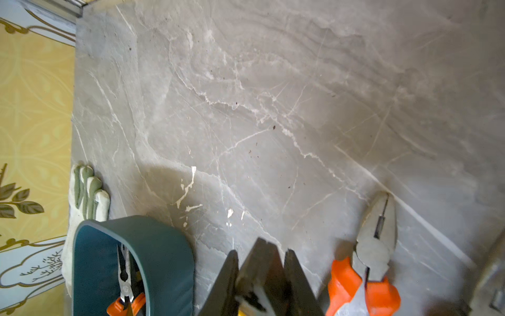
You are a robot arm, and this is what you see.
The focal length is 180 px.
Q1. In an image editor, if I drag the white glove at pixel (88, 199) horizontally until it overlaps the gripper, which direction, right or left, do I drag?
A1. Right.

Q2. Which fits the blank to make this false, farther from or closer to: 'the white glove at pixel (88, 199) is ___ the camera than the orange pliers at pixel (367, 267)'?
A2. Closer to.

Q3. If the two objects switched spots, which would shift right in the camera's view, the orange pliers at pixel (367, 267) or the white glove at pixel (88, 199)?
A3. The white glove.

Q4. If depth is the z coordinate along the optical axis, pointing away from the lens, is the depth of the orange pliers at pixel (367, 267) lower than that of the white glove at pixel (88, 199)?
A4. Yes.

